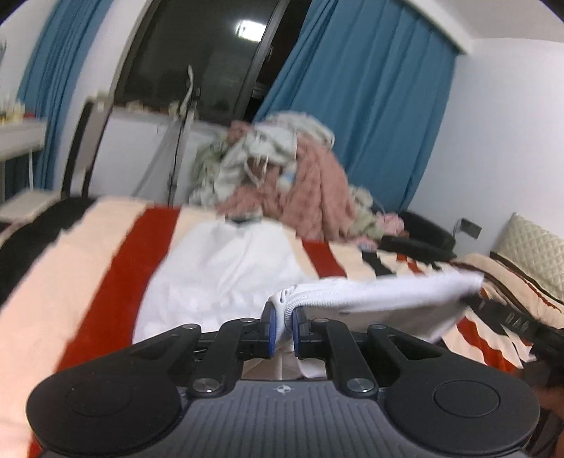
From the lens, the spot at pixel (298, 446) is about 0.04 meters away.
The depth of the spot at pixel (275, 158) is 1.14 meters.
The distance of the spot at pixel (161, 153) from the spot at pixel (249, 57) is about 0.86 meters.
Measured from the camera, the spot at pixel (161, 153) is 1.25 meters away.
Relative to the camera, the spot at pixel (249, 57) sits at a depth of 1.39 meters.
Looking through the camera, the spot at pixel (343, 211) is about 1.25 meters away.
